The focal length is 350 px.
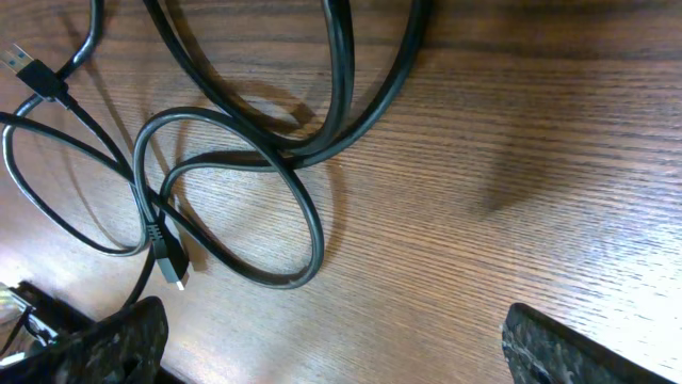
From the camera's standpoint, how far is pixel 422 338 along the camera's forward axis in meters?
0.159

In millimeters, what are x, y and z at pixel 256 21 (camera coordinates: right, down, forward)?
(-32, -66, 134)

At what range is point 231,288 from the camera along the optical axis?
0.227 metres

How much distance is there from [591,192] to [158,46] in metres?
0.189

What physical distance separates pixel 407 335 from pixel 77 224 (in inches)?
12.75

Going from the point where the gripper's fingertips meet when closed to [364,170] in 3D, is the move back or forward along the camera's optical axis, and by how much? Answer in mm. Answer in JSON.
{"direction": "forward", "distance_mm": 42}

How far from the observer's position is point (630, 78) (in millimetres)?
86

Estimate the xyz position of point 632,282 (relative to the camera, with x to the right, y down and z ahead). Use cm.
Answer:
(9.0, 2.8, 10.4)

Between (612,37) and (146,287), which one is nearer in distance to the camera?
(612,37)

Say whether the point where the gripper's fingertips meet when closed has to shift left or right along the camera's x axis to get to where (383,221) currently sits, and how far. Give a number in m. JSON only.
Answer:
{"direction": "right", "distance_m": 0.019}

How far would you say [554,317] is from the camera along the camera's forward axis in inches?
4.79

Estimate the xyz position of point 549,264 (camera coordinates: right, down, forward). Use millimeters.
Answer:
(71, 24, 115)

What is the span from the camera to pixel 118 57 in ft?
0.611

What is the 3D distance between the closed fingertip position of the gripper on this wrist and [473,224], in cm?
6.1

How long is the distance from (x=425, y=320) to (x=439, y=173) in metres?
0.071

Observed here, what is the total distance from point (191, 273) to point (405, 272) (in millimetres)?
169

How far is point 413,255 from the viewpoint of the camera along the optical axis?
0.142 metres

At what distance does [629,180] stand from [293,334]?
0.601ft

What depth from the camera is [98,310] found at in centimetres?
40.7

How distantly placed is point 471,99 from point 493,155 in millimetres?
19

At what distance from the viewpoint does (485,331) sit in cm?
13.9

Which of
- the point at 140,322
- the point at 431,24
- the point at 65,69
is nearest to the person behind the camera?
the point at 140,322

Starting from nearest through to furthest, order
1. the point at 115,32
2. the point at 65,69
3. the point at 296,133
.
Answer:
the point at 296,133 < the point at 115,32 < the point at 65,69

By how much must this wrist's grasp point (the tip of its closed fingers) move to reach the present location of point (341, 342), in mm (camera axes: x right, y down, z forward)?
(2, 49, 97)

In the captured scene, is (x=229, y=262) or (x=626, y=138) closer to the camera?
(x=626, y=138)

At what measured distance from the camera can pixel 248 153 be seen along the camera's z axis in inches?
6.52

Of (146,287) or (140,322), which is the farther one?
(146,287)
